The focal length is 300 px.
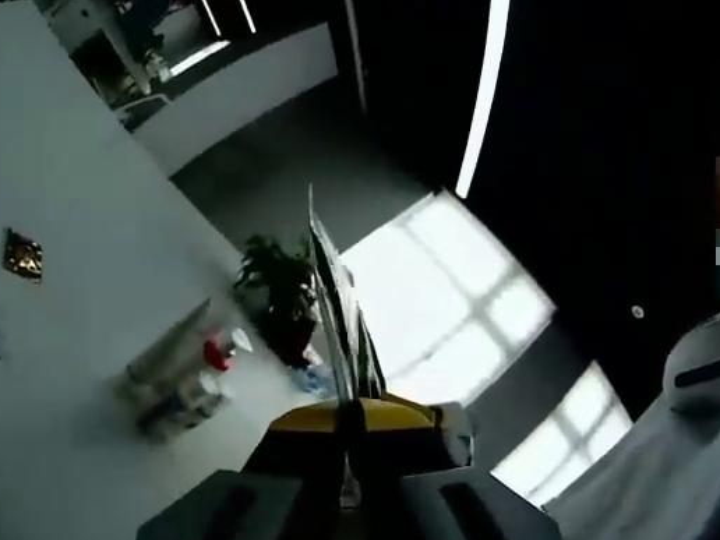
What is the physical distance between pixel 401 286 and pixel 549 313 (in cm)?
150.9

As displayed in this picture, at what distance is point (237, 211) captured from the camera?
2.937 m

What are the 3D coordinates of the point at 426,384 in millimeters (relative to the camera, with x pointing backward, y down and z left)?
(-2311, 956, -563)

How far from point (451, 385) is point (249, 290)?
189.5 centimetres

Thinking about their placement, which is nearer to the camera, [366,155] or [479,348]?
[479,348]

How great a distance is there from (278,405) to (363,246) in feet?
7.114

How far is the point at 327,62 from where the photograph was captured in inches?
103.88

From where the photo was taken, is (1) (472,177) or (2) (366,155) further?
(2) (366,155)

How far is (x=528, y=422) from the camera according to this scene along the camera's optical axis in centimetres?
203.4

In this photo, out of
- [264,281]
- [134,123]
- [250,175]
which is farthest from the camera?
[250,175]

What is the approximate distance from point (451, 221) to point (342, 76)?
2154 millimetres

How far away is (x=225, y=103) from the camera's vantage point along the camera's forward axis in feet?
7.671

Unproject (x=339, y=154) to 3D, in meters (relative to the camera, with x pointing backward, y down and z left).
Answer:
(-3.162, -1.308, 0.218)

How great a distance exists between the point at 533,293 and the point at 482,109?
5.826 feet

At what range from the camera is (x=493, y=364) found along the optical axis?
7.585 feet

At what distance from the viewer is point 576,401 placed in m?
2.029

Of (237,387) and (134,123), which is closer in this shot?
(237,387)

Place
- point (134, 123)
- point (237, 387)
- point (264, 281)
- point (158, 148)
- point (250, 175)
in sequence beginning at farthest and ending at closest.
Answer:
point (250, 175), point (158, 148), point (134, 123), point (264, 281), point (237, 387)

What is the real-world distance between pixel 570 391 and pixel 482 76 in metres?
2.698

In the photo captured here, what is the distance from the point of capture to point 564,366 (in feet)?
7.151

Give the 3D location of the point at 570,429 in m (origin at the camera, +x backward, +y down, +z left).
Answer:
(-1.939, 1.481, -1.987)

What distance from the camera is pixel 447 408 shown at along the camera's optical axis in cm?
26.4

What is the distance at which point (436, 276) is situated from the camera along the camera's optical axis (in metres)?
2.651
